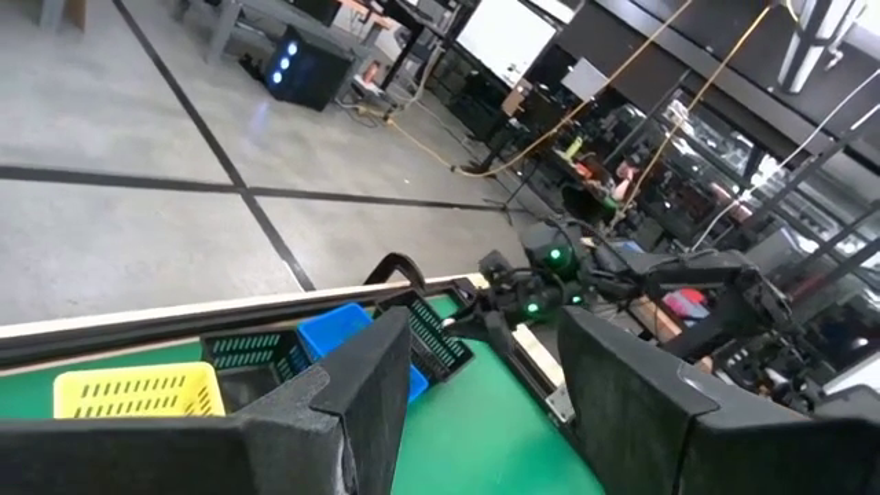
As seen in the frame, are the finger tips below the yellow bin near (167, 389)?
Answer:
No.
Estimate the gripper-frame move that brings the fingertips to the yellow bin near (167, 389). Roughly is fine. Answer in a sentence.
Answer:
The fingertips will meet the yellow bin near (167, 389) after a gripper-frame move of 0.27 m to the left, 0.20 m down and 0.24 m forward.
